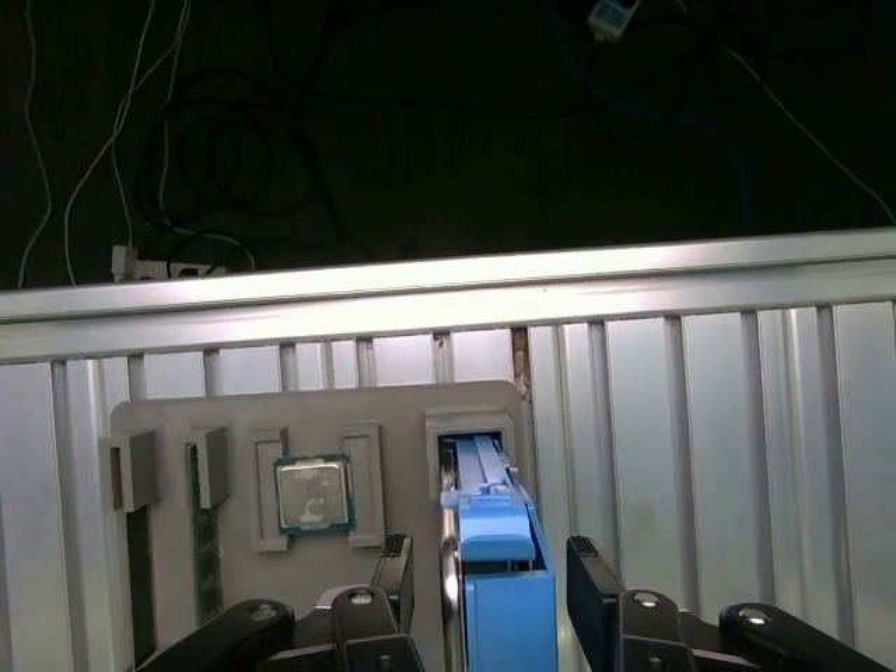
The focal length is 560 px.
The estimated width of the processor chip is 35 mm.
The z-distance from the camera to the processor chip is 265 mm.
